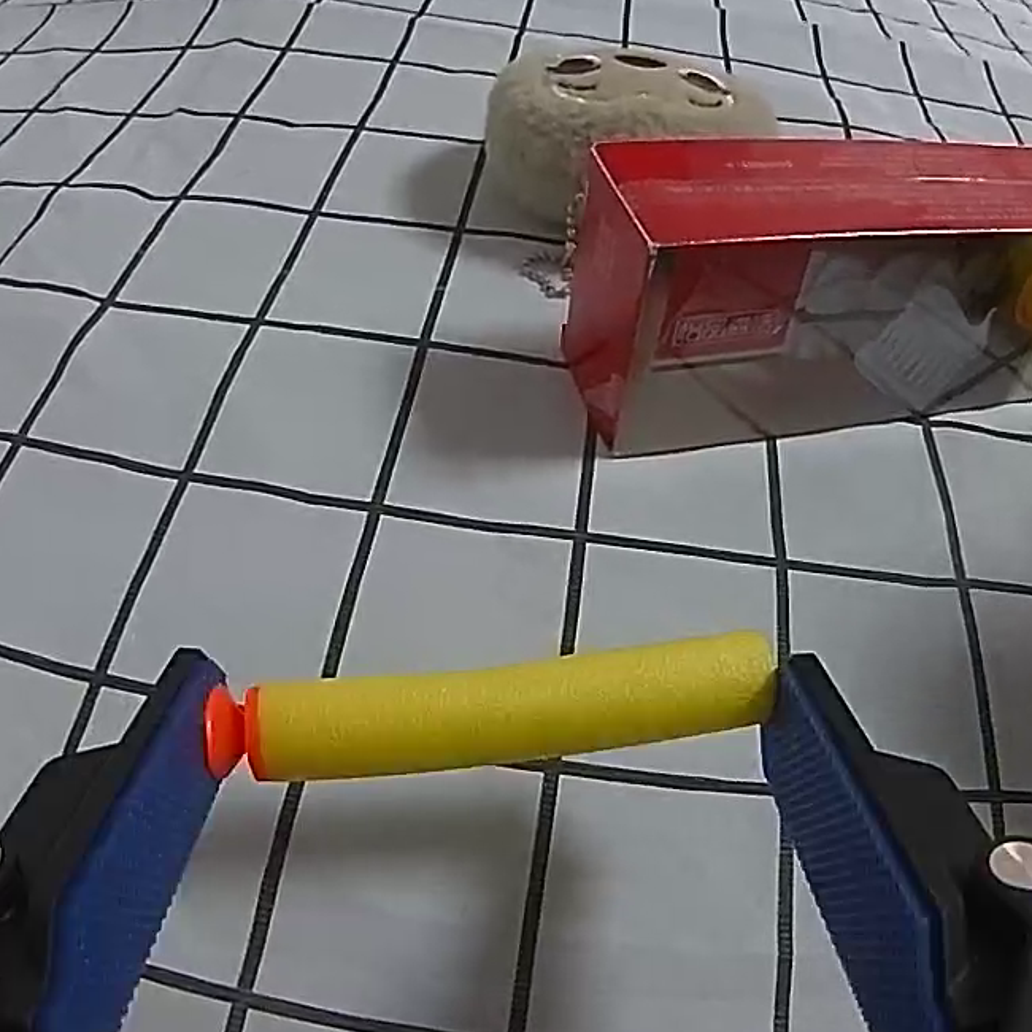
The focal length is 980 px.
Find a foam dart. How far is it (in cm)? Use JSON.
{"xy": [504, 707], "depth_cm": 11.3}
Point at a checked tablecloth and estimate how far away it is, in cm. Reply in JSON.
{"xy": [18, 342], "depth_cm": 21.3}
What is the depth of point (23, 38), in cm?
33.9
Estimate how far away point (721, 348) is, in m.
0.184
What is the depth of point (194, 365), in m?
0.211
